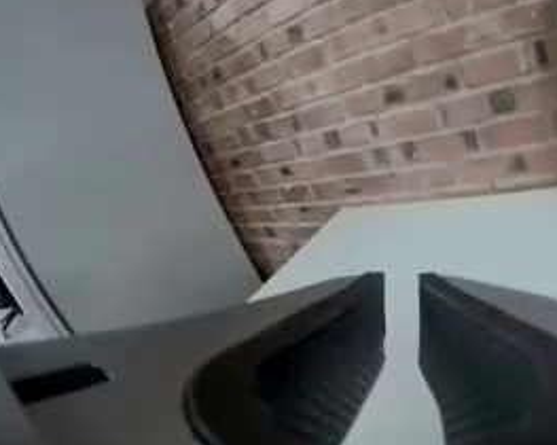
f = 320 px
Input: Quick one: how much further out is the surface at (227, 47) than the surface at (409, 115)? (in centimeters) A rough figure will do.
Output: 22
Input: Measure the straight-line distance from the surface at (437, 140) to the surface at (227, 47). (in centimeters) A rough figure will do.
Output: 56
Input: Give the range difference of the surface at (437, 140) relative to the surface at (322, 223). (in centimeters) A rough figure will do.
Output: -34
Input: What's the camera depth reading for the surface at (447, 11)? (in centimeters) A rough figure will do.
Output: 37
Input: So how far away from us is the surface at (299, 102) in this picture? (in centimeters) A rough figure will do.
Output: 67
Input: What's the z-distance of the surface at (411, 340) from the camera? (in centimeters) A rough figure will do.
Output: 37
